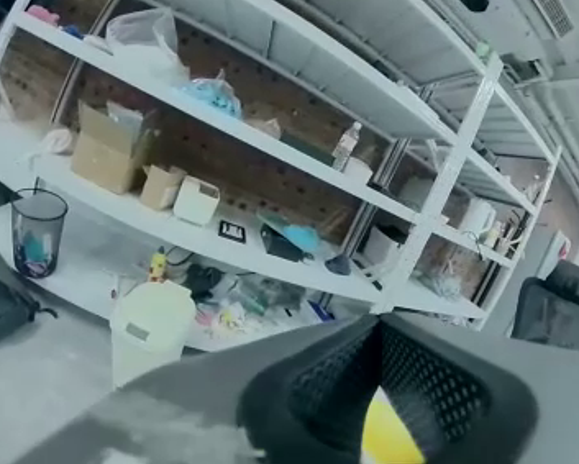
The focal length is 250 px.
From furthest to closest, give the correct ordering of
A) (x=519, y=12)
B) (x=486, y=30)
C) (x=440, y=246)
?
1. (x=440, y=246)
2. (x=486, y=30)
3. (x=519, y=12)

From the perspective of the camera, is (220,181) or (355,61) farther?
(220,181)

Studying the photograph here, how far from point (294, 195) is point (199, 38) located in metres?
1.03

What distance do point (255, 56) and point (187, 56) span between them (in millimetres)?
371

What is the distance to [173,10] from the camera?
99.2 centimetres

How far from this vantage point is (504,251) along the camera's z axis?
47.20 inches

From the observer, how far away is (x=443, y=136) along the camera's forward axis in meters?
0.85

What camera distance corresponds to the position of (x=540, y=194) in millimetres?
1066

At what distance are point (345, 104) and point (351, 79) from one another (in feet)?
1.23

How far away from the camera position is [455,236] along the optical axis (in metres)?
1.03

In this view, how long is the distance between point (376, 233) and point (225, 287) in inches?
36.54

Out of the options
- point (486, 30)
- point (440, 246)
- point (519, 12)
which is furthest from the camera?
point (440, 246)

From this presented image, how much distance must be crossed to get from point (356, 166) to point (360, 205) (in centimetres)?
69.1

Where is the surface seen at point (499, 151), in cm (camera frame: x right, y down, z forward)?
(160.0, -58.7, 138.3)

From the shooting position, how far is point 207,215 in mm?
935

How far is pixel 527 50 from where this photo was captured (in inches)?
33.18

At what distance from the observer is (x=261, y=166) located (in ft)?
4.56

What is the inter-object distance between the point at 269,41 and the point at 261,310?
48.38 inches

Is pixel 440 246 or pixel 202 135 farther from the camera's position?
pixel 440 246

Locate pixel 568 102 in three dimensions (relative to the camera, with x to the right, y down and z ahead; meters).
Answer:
(2.501, -1.127, 1.113)

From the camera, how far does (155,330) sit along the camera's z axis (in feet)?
2.29

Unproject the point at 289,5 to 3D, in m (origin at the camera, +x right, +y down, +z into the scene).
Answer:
(-0.090, -1.243, 1.067)
